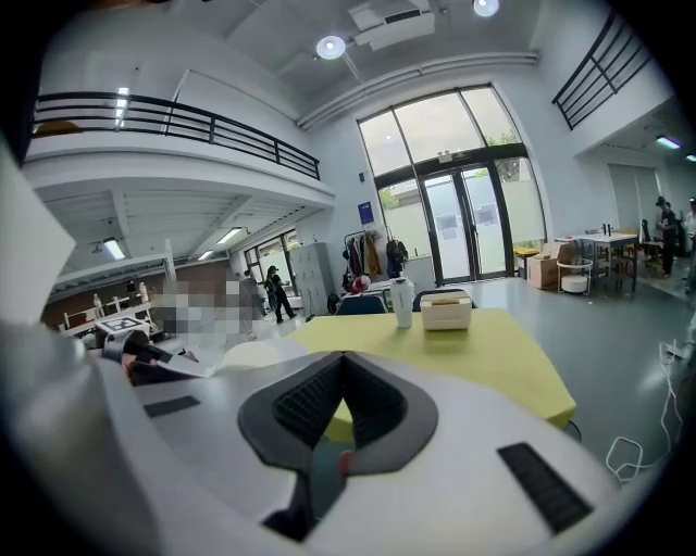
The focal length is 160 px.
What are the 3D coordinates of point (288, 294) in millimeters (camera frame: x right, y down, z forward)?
(-2042, 712, 5580)

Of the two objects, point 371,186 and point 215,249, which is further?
point 215,249

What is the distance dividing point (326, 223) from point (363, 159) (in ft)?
5.932

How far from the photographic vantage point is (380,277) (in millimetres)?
3450

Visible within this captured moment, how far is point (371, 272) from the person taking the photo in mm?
3275

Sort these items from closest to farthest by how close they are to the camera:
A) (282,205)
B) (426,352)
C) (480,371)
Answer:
(480,371) < (426,352) < (282,205)

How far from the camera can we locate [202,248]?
14.060 ft

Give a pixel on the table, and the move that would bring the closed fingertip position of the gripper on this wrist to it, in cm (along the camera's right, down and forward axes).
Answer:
(458,349), offset (41.0, 21.7, 39.1)

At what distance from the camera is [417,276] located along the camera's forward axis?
3.103 meters

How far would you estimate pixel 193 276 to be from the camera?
4.412 metres

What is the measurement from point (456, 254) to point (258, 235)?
19.198 feet

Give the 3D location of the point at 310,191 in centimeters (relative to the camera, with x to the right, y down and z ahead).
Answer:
(-75.4, -173.1, 316.8)

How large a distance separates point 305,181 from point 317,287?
2418 millimetres

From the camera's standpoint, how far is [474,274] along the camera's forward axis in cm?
301.8

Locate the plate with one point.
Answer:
(251, 351)

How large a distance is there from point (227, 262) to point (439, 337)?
7216mm

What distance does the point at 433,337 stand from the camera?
0.620 m

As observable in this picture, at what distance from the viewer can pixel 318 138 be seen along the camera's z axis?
3702 millimetres
